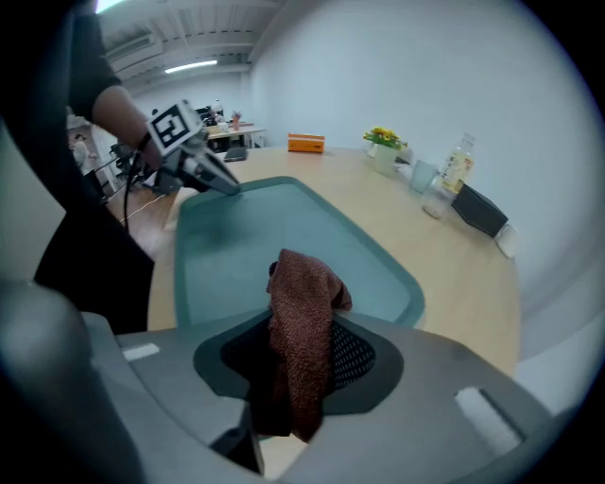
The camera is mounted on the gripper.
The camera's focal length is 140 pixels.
<question>How much distance lies between the spot at pixel (175, 243) and the reddish-brown cloth at pixel (301, 311), point to point (inches)? Round it. Don't use digits.</question>
<answer>seven inches</answer>
<question>Any idea how far the spot at pixel (220, 299) is from the spot at pixel (210, 179) (inches)? Round it. Don't use digits.</question>
<answer>eight inches</answer>
<question>Depth reading at the reddish-brown cloth at pixel (301, 311) (inches)? Round it. Don't use digits.</question>
<answer>three inches</answer>
<question>What's the range from the camera to the spot at pixel (175, 243) (inches)? Round it. Don't use digits.</question>
<answer>six inches</answer>
<question>If you measured straight from the spot at pixel (382, 312) to the spot at pixel (366, 170) with a ruler, what would you get (inches)? Round it. Don't use digits.</question>
<answer>nineteen inches</answer>
<question>Roughly how far is the spot at pixel (257, 112) from the spot at pixel (244, 227) in the actual scene (inches)? Round it. Don't use digits.</question>
<answer>one hundred forty-four inches</answer>
<question>Along the optical axis, what's the offset from the spot at pixel (244, 227) to the spot at pixel (366, 170) (inches)? Round it. Don't use digits.</question>
<answer>ten inches</answer>
<question>From where this photo was taken, how far away is the spot at pixel (257, 112) (inches)? Round it. Don't use digits.</question>
<answer>ninety-six inches</answer>
